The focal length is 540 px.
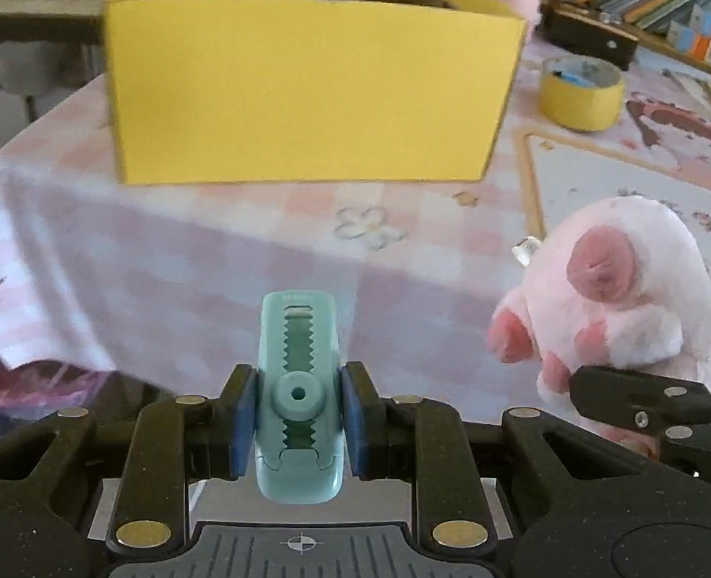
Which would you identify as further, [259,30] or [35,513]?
[259,30]

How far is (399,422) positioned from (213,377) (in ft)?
1.04

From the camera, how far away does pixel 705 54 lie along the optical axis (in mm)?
666

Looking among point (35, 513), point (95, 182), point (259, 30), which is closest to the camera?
point (35, 513)

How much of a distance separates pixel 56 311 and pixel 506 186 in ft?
1.21

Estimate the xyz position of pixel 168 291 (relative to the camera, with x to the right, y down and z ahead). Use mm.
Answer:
(-121, 3, 336)

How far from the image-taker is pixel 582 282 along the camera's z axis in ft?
0.53

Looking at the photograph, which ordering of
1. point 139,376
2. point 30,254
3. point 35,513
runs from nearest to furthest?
point 35,513 → point 30,254 → point 139,376

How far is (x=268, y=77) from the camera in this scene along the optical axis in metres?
0.27

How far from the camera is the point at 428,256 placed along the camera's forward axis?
0.975ft

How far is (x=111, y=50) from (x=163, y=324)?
196 mm

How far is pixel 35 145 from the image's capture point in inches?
12.66

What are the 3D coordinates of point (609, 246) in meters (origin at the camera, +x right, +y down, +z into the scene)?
(0.078, -0.012, 0.153)

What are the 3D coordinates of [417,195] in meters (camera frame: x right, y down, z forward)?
(0.039, -0.059, 0.337)

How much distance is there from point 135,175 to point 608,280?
0.26 meters

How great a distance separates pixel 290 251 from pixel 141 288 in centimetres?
12.2

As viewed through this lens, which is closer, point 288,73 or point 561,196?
point 288,73

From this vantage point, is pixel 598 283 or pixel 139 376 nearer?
pixel 598 283

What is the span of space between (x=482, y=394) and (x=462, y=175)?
143mm

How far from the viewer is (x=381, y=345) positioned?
32.3cm

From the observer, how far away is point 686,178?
0.43 m

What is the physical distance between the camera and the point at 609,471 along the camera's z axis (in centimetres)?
7.7

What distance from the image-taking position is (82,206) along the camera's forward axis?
305mm
